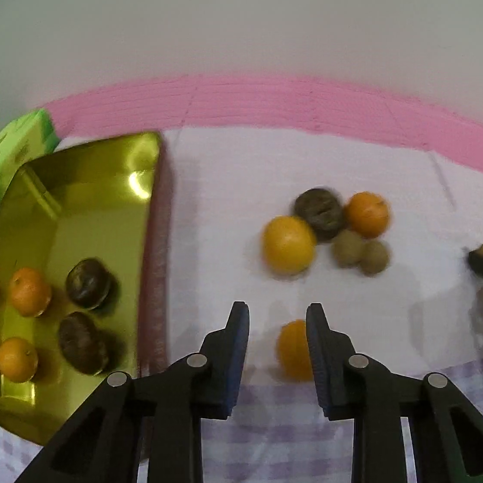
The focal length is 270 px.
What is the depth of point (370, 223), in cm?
19.3
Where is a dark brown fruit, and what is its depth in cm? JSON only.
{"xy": [81, 343], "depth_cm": 12.0}
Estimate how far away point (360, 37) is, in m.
0.286
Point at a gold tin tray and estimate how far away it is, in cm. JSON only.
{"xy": [71, 205], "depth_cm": 20.3}
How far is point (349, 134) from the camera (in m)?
0.286
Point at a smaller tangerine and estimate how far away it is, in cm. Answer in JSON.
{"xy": [367, 212], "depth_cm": 19.2}
